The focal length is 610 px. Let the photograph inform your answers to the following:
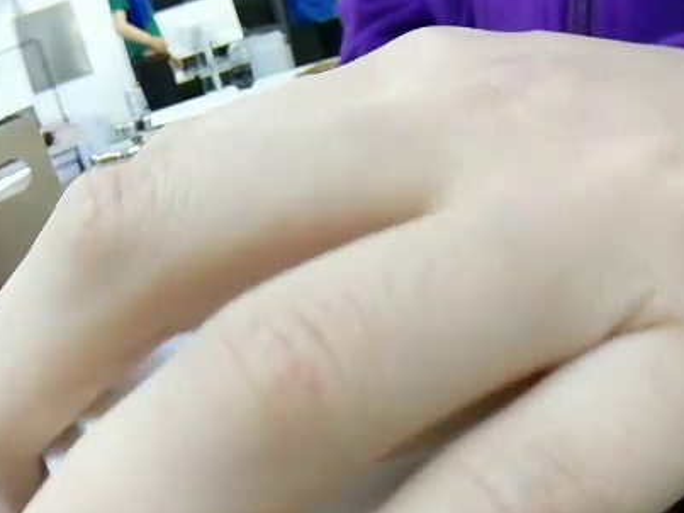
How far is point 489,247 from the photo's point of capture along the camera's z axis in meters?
0.064

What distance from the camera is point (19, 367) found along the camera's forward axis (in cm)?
6.9

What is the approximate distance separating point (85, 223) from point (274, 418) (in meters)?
0.033

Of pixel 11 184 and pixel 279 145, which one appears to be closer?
pixel 279 145

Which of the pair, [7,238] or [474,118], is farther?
[7,238]

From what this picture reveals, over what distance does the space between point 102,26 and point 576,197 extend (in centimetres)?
636.4

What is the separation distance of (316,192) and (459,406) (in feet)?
0.095

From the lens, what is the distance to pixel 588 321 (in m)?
0.064

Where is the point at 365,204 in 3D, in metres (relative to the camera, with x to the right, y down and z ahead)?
(0.003, -0.006, 0.072)

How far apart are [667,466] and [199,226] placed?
58 mm

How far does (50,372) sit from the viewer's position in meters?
0.069

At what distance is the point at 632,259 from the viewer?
0.213ft

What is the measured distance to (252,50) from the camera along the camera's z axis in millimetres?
4900

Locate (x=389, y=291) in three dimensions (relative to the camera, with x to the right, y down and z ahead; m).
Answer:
(0.005, 0.003, 0.061)

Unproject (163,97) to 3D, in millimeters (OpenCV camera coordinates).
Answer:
(-1247, -1149, 4205)

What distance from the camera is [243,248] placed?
0.233 ft

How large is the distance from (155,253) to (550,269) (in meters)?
0.044

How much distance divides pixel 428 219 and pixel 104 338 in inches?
1.59

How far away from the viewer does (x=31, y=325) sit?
0.227ft

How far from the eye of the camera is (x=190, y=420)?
0.057 meters

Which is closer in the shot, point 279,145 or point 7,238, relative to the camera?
point 279,145
